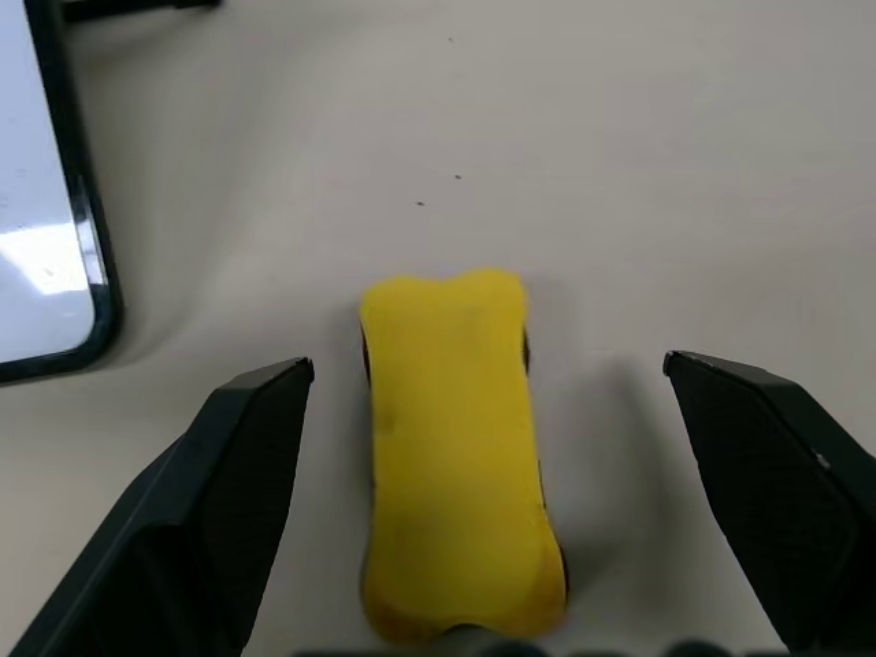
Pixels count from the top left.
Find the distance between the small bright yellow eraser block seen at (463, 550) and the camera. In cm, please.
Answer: 8.9 cm
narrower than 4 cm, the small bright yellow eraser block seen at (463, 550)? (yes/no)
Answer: yes
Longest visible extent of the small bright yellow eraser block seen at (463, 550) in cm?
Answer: 6.3 cm
